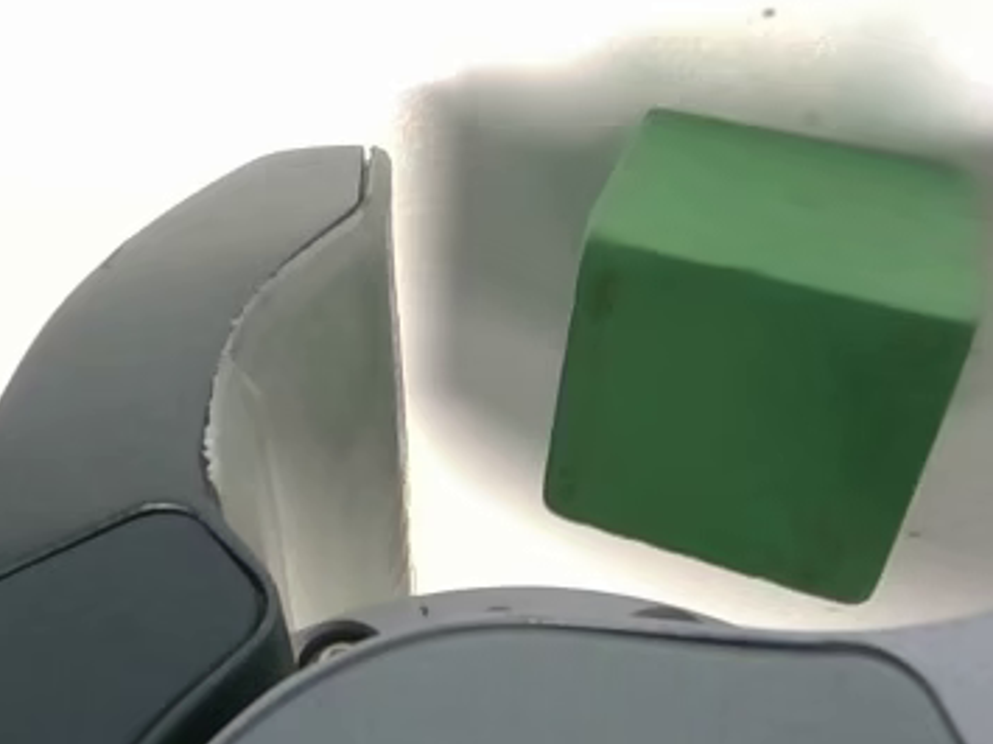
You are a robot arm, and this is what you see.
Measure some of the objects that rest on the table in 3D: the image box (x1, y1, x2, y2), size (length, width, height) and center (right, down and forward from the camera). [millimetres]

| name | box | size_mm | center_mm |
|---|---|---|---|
| green cube | [545, 112, 982, 601] | [42, 39, 35] | [31, -5, 138] |

